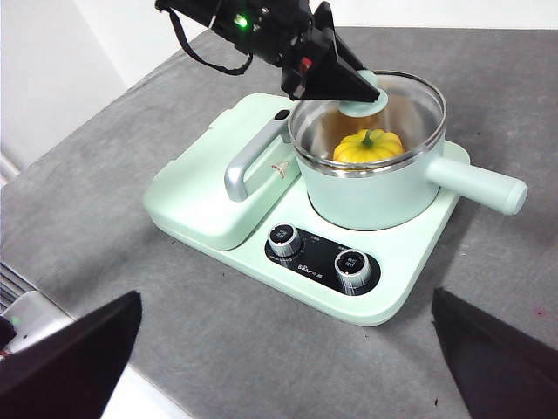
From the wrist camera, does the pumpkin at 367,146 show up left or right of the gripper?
Right
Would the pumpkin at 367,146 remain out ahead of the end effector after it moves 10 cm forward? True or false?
True
